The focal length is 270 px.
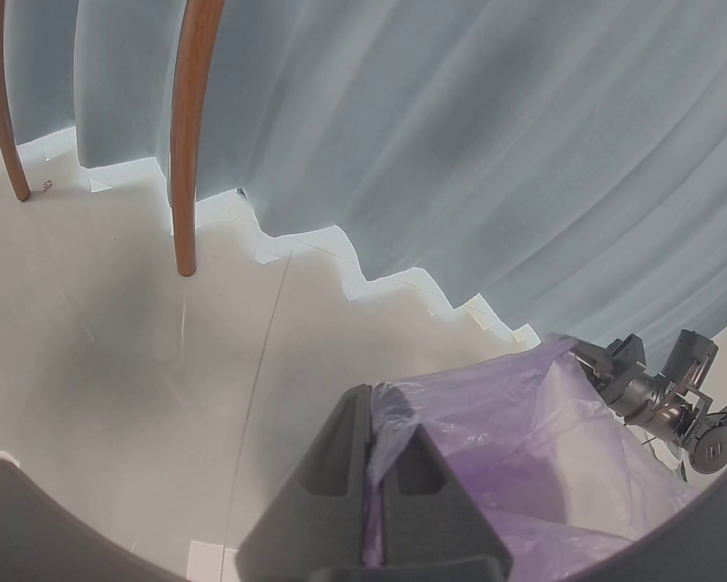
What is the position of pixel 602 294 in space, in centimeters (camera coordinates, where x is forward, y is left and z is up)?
(57.1, -62.9, -3.2)

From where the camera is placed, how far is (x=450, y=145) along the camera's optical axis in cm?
32.4

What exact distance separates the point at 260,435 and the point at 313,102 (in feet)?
1.362

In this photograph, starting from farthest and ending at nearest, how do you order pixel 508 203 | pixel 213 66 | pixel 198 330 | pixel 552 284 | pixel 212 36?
pixel 552 284 → pixel 508 203 → pixel 198 330 → pixel 213 66 → pixel 212 36

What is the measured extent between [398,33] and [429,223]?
261mm

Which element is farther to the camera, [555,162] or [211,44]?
[555,162]

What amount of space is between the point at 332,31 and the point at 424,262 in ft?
1.527

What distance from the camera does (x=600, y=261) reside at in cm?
46.7

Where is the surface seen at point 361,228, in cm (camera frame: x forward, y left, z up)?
(49.6, 0.4, 11.6)

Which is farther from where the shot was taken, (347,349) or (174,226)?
(347,349)

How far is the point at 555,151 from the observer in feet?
1.151

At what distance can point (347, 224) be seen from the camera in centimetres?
51.6

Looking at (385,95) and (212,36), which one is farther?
(385,95)

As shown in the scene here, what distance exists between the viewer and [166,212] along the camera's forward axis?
387mm

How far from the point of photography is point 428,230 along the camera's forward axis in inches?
16.34

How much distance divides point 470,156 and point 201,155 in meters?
0.387

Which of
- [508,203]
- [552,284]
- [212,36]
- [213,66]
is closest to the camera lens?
[212,36]

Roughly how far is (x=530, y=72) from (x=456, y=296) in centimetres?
44.8

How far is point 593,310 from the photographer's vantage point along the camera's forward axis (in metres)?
0.600

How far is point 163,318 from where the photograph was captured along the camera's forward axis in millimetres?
319

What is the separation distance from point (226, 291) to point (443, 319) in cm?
45.0

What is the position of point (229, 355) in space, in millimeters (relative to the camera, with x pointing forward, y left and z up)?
(346, 181, -91)

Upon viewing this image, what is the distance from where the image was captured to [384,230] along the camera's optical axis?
0.446 meters
